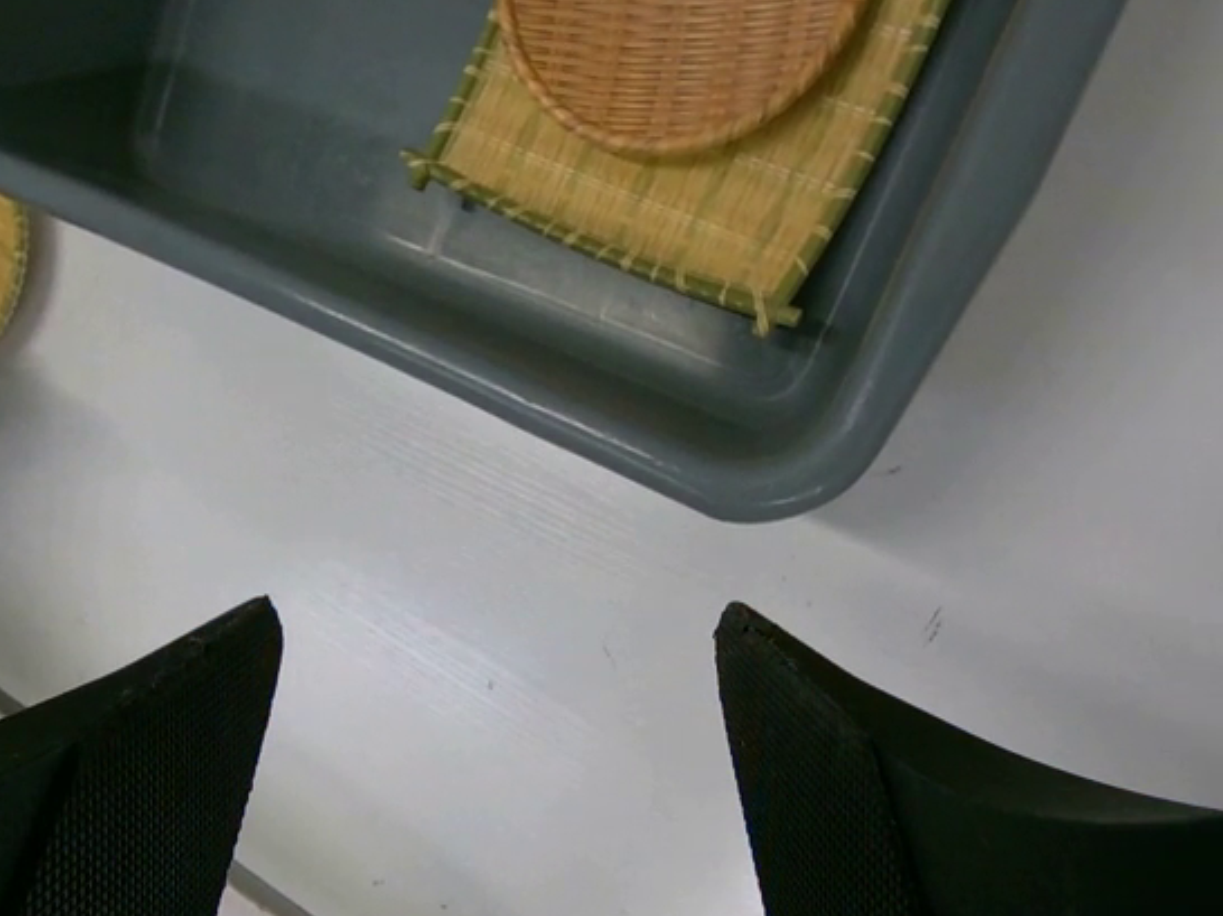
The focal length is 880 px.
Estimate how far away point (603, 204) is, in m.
0.442
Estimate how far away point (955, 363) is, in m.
0.407
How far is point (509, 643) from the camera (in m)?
0.492
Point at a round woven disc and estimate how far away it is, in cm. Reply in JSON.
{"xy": [657, 63], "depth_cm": 41.5}
